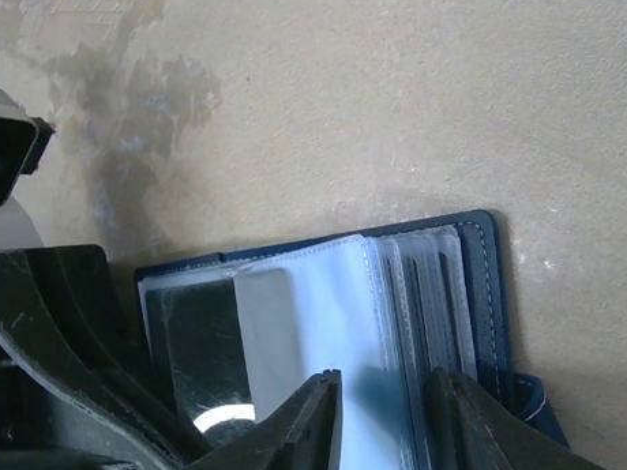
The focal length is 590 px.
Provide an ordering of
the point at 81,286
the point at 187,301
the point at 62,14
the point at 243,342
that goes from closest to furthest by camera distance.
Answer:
the point at 243,342 < the point at 187,301 < the point at 81,286 < the point at 62,14

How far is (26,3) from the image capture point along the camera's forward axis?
1.059 feet

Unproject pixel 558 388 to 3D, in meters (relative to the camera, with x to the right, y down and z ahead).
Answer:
(0.061, 0.038, 0.138)

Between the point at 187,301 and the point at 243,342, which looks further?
the point at 187,301

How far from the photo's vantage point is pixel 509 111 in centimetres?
14.7

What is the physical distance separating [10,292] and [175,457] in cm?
8.0

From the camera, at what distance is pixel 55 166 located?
305 mm

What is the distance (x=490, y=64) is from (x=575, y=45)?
2.3 cm

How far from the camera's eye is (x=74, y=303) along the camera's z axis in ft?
0.76

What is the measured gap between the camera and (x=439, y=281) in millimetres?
147

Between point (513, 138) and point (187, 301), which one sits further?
point (187, 301)

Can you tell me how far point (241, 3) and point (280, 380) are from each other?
0.430 ft

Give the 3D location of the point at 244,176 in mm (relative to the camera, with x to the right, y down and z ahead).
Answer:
(-23, -20, 214)

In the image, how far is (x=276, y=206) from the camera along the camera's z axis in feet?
0.67

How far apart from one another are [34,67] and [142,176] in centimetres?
10.9

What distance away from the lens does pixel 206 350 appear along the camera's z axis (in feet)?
0.68

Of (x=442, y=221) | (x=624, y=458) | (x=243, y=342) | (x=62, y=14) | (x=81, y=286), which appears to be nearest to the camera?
(x=624, y=458)

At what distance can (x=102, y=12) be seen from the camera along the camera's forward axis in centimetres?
27.5

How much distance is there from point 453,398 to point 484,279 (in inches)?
1.40

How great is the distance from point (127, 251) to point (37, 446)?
0.276 feet

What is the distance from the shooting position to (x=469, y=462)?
0.361 ft

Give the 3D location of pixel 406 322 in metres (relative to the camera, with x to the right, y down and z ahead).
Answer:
(0.023, 0.022, 0.144)
